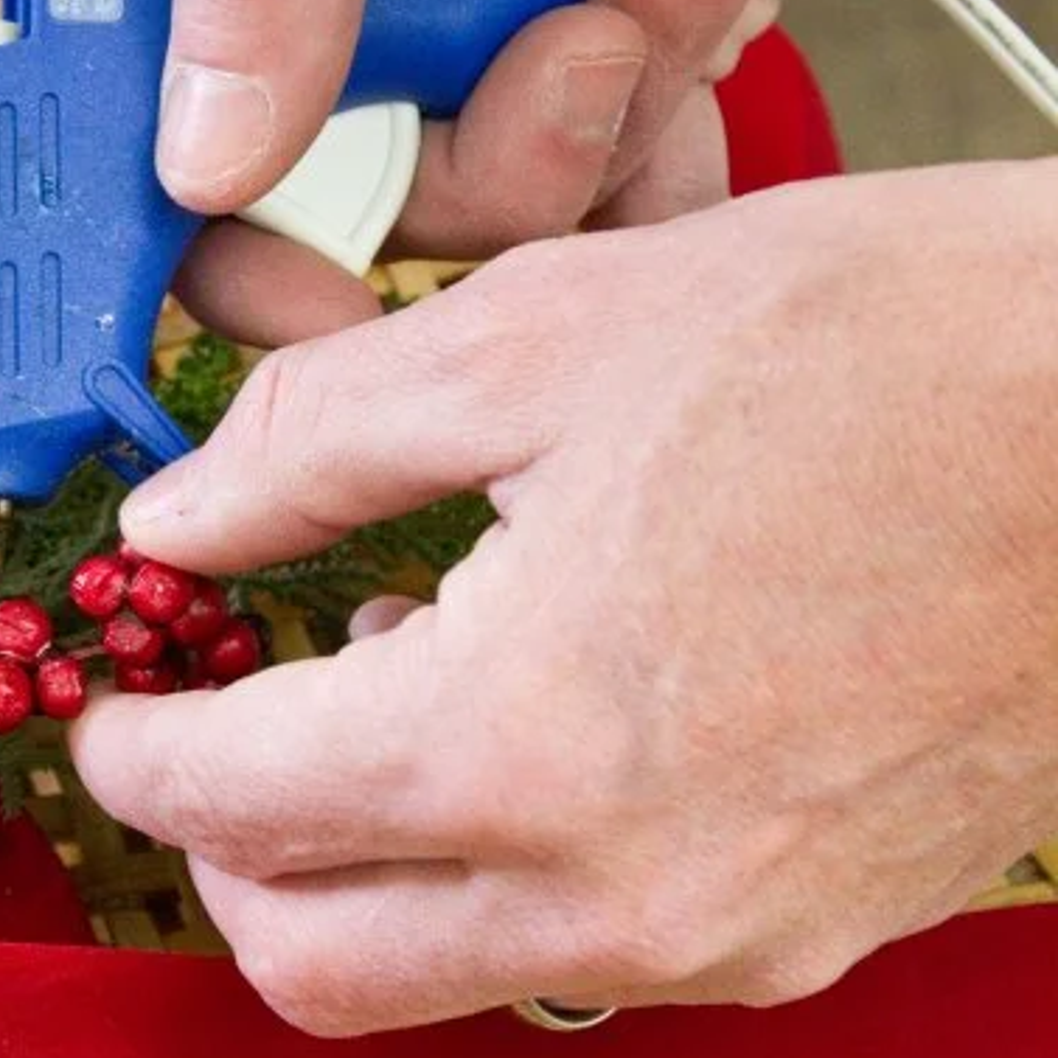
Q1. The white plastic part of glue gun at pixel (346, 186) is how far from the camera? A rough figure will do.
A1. 21in

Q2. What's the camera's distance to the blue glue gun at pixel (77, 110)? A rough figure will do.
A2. 20in

